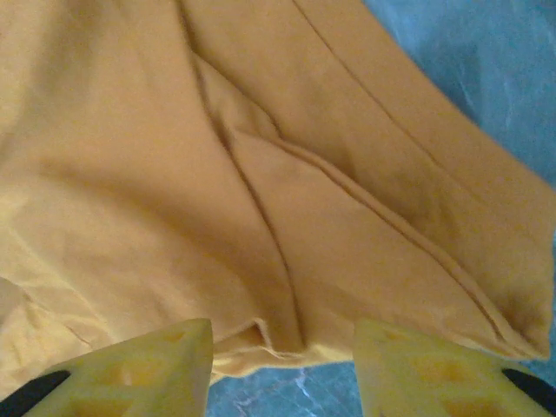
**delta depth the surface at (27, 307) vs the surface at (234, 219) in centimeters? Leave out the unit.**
7.2

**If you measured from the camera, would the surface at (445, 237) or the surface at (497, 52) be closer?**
surface at (497, 52)

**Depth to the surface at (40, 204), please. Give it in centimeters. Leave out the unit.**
18.5

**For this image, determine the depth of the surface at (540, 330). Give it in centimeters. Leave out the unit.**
11.9

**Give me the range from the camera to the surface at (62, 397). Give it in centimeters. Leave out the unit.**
5.7

